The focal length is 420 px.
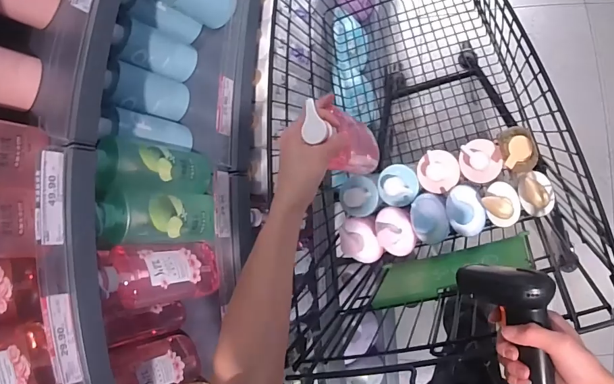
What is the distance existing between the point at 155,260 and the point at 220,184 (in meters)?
0.168

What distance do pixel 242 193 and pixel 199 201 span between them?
81 millimetres

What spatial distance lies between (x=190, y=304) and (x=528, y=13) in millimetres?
1380

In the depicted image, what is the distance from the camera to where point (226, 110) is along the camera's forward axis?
696mm

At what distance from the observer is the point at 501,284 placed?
35.8 centimetres

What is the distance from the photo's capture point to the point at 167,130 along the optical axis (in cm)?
70.5

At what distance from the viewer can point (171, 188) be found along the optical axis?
0.632m

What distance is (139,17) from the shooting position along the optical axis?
0.636 m

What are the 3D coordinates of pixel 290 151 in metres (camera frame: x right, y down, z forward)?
(-0.020, -0.048, 0.499)

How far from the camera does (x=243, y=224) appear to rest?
717mm

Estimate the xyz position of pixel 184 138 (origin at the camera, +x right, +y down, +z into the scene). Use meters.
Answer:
(-0.232, -0.096, 0.745)

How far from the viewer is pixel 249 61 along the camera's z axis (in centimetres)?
73.3

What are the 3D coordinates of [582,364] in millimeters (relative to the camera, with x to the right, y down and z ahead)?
(230, 155, 279)

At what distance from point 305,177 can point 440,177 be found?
0.315m

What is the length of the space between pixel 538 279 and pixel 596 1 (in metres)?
1.255

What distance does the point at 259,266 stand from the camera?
0.438 meters

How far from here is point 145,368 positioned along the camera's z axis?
605 millimetres
